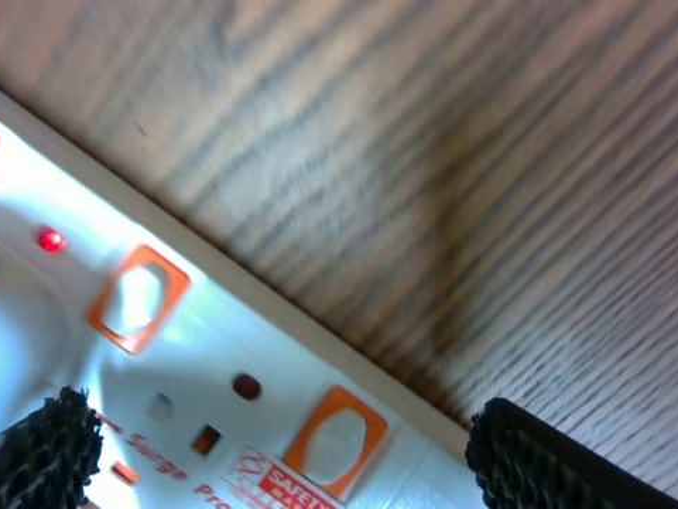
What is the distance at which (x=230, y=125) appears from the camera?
0.112 metres

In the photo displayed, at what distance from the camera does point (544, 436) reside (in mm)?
78

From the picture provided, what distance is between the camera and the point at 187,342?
0.098 meters

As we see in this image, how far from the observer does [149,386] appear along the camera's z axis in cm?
9.9

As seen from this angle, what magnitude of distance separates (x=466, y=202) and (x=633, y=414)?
0.067 metres

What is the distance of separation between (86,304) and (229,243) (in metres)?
0.037

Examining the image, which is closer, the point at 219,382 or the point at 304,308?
the point at 219,382

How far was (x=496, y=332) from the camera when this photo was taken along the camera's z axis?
0.385 feet

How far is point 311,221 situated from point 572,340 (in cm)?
7.0

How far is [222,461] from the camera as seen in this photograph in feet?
0.331

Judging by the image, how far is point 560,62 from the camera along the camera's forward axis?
10.4 cm

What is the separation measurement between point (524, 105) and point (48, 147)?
111 millimetres

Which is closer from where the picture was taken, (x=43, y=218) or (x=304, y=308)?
(x=43, y=218)

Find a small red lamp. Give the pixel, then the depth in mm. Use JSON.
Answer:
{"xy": [52, 242], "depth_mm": 96}

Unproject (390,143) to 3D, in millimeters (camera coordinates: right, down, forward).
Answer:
(12, -26, 110)

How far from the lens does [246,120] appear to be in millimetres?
111

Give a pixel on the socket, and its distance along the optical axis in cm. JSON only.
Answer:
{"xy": [213, 410], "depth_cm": 9.9}

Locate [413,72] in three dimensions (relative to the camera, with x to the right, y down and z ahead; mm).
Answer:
(17, -42, 107)
